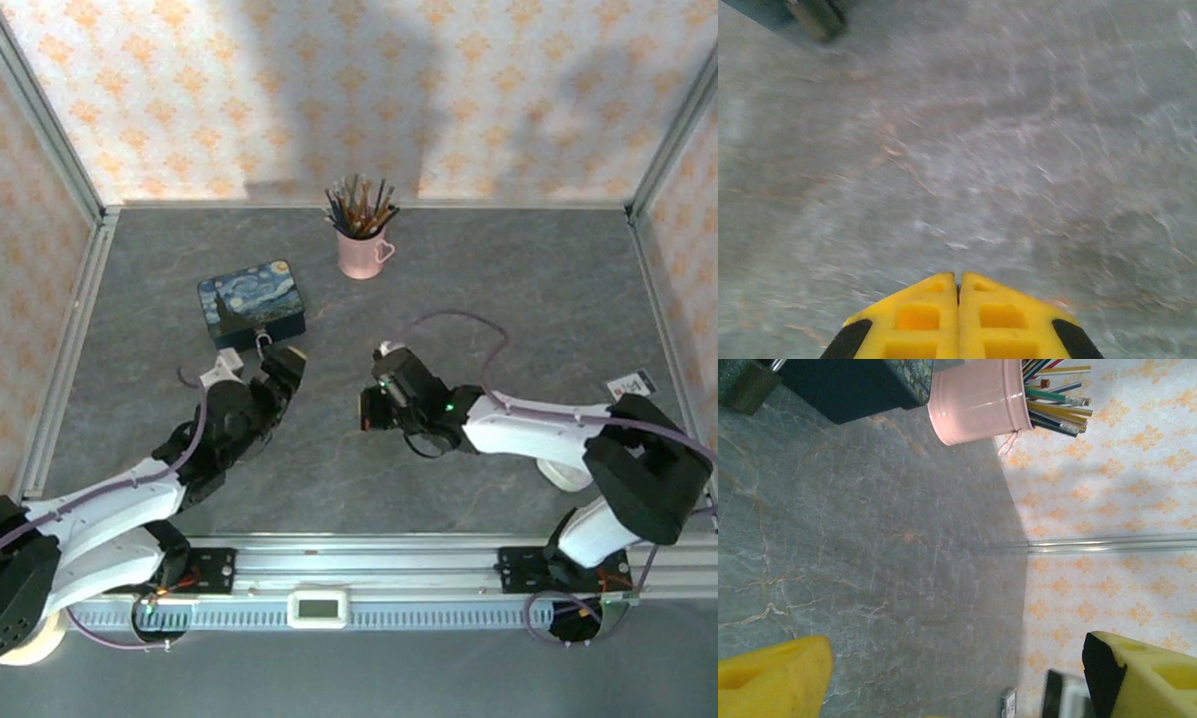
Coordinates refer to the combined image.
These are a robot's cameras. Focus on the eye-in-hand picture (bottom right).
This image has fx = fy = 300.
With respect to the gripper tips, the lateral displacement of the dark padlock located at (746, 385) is 10 cm left.
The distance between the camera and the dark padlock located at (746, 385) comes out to 14 cm.
